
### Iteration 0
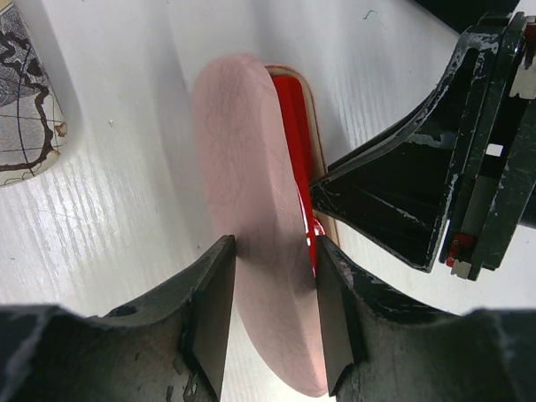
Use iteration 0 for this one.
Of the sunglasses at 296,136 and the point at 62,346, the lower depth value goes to the point at 62,346.
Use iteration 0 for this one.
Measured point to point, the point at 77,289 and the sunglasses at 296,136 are 14 centimetres apart.

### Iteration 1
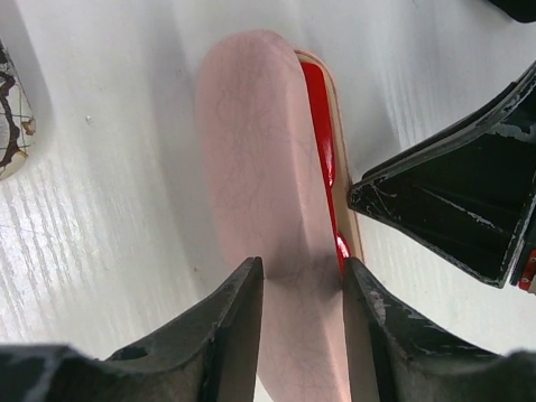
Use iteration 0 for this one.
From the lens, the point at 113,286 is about 19 centimetres away.
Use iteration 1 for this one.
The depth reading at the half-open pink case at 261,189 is 16 centimetres.
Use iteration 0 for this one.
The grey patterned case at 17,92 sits 13 centimetres from the camera.
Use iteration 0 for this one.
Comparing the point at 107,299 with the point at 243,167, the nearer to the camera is the point at 243,167.
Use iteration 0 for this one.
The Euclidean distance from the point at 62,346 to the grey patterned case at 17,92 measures 14 centimetres.
